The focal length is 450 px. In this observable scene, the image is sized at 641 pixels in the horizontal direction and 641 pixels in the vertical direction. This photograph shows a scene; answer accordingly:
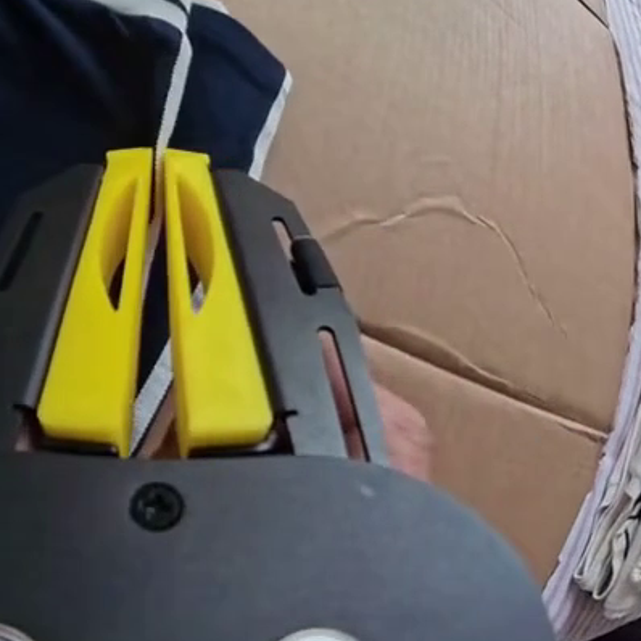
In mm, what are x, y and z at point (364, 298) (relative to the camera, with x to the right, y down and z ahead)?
(27, -12, 283)

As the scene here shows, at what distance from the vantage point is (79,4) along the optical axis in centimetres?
15.1

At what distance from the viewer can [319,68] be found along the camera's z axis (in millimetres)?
271

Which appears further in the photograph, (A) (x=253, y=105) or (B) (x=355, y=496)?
(A) (x=253, y=105)

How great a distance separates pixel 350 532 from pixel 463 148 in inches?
12.98

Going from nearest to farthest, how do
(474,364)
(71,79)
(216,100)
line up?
1. (71,79)
2. (216,100)
3. (474,364)

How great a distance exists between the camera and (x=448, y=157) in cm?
32.3

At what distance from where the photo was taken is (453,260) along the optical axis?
1.052 ft

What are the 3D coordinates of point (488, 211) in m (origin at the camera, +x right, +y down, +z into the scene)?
(0.131, -0.073, 0.342)

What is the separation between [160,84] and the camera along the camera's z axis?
6.88 inches

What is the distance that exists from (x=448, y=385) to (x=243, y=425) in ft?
0.882

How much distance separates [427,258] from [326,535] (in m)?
0.269

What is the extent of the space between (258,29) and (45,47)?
0.488ft

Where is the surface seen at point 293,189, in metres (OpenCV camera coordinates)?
(-0.014, -0.075, 0.258)

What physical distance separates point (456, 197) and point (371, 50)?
0.122m

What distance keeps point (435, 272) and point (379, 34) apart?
0.177 metres

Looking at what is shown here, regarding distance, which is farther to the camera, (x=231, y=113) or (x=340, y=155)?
(x=340, y=155)

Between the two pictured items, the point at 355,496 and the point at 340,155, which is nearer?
the point at 355,496

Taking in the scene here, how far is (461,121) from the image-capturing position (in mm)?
335

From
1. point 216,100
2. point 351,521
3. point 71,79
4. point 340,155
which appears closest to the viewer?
point 351,521

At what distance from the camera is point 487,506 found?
34.8cm

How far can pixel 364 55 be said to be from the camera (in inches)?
11.45

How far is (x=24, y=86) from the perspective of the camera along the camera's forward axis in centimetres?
15.0
